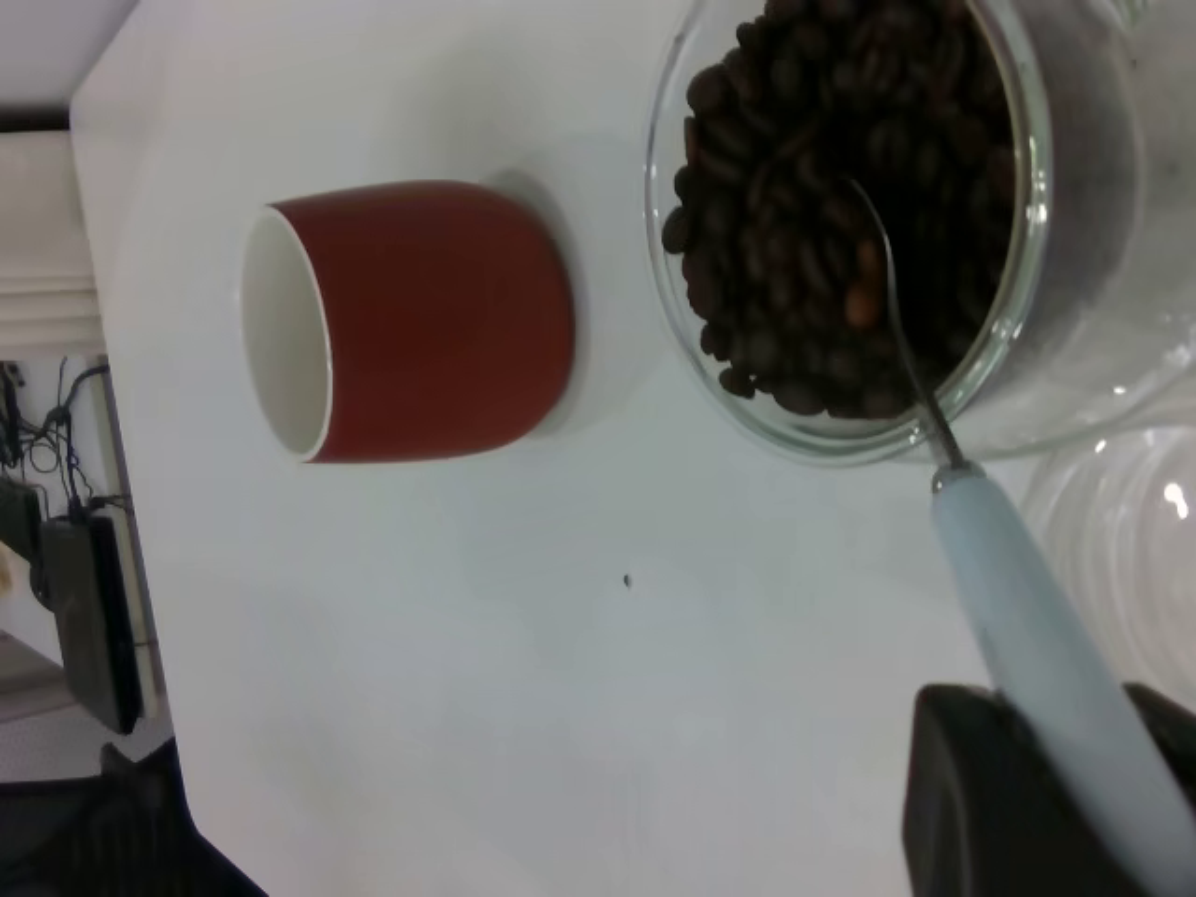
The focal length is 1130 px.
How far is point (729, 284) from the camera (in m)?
0.208
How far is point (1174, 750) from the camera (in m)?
0.106
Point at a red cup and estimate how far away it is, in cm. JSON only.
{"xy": [408, 307], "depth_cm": 34.1}
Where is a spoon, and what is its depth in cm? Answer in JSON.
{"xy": [1043, 662], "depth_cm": 11.6}
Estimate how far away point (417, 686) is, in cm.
53.4
